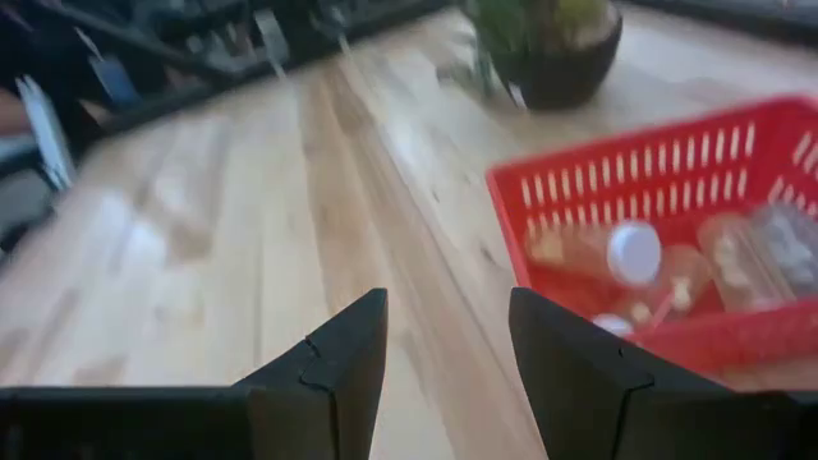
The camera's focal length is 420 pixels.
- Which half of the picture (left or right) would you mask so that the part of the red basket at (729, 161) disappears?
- right
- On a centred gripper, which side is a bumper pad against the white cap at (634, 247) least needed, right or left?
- left
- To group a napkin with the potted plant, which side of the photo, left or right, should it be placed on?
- right
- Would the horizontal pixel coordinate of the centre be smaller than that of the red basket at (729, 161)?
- yes
